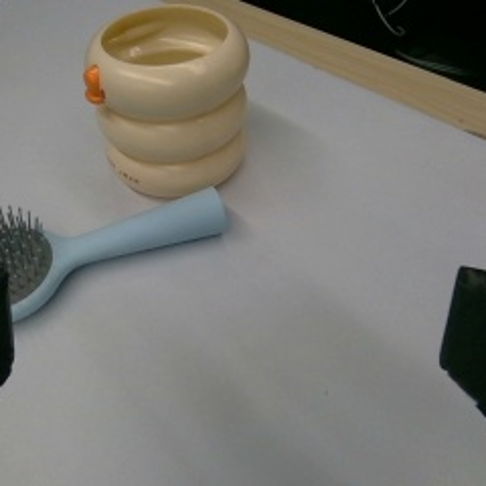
> Which horizontal direction in the camera image points from the handle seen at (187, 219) toward the hairbrush: left or right?
left
> Imagine showing someone this image flipped left-to-right; which object would they see farther left, the handle or the hairbrush?
the handle
